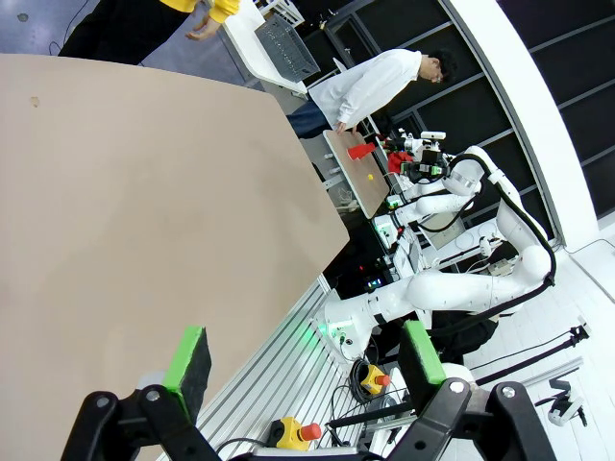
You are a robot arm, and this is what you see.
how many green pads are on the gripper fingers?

two

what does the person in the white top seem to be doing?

working at a table by a robot

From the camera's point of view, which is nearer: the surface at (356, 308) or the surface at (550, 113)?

The surface at (356, 308).

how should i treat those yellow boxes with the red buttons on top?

keep them within easy reach and don't bump the red buttons by accident.

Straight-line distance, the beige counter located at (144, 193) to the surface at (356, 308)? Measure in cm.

75 cm.

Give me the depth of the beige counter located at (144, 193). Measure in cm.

50 cm.

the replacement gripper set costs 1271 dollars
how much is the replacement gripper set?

1271 dollars

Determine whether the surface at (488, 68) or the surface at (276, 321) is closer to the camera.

The surface at (276, 321).

